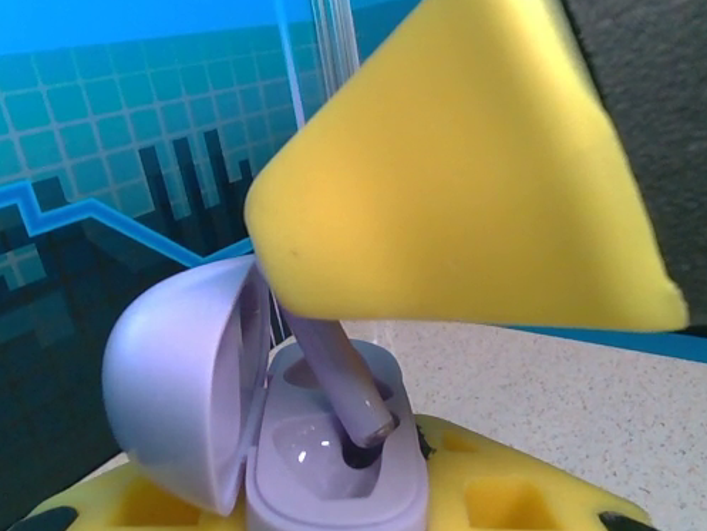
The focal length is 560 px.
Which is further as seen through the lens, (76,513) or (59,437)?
(59,437)

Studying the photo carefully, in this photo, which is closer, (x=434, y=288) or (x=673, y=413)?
(x=434, y=288)

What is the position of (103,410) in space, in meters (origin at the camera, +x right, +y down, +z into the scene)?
(-0.258, 0.149, 0.561)

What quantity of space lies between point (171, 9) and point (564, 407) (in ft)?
1.878

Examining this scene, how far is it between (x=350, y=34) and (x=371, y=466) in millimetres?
756

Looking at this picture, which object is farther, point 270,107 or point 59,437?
point 270,107

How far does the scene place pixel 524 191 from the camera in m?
0.045

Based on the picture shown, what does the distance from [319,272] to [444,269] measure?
13 millimetres

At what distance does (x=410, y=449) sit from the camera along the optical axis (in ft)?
0.214

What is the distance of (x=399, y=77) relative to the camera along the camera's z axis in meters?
0.047

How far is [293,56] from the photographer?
2.357ft

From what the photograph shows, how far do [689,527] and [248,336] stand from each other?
0.447 m

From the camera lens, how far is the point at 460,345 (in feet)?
2.232

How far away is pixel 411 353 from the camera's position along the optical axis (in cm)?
67.6

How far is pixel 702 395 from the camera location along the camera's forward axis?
0.529m

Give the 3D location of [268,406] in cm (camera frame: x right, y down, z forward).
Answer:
(-1.1, 1.8, 7.1)

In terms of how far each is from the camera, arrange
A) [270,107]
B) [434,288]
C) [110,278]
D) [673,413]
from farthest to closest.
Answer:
[270,107] → [110,278] → [673,413] → [434,288]

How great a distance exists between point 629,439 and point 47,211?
1.834 ft

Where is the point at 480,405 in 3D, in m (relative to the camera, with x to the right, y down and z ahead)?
(0.126, 0.139, 0.566)

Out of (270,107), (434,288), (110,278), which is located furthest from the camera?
(270,107)

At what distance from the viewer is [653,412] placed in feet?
1.698

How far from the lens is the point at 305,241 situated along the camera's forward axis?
56 mm

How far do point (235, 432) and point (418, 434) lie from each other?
28 millimetres
